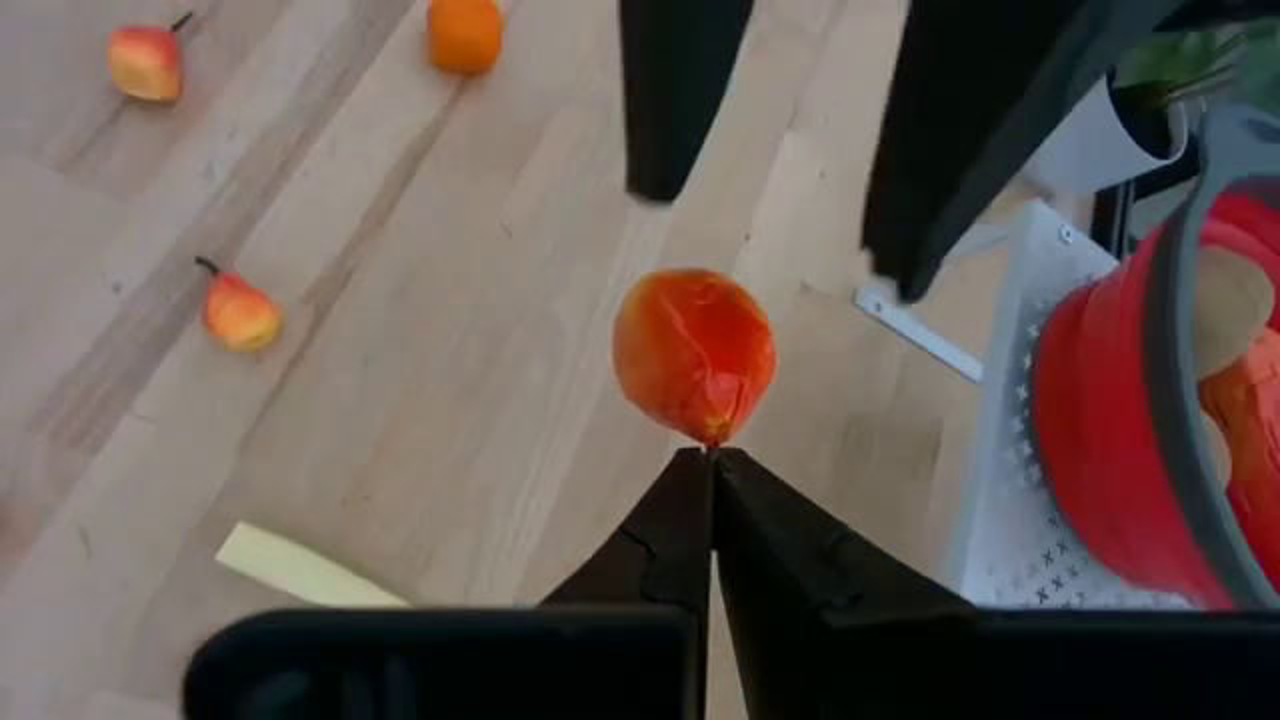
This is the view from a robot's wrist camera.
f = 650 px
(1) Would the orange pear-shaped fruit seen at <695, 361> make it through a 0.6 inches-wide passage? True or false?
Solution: false
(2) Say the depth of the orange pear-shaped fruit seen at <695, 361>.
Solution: 4.1 inches
